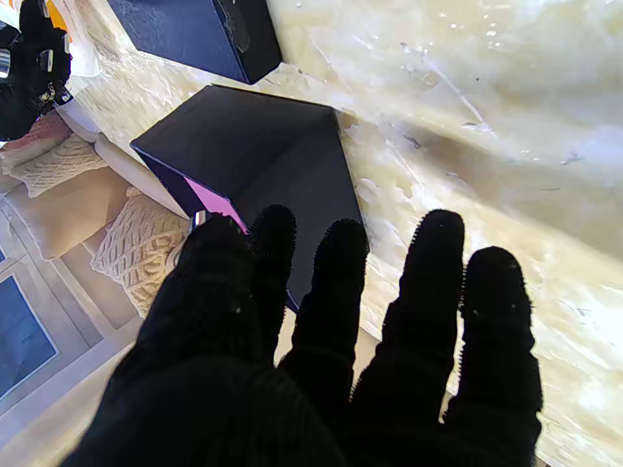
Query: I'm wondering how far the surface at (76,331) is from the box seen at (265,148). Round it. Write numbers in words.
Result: fifty-two centimetres
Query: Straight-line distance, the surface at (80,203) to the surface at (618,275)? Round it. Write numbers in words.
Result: eighty-four centimetres
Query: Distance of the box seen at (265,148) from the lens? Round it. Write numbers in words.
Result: eighteen centimetres
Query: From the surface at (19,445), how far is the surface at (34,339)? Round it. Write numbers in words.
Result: fifteen centimetres
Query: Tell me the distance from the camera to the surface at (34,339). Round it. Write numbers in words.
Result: fifty-two centimetres
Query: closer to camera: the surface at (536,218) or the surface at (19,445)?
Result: the surface at (536,218)
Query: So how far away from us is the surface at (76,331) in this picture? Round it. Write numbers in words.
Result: fifty-two centimetres
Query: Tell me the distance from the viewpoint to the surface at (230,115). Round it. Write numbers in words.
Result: twenty-two centimetres
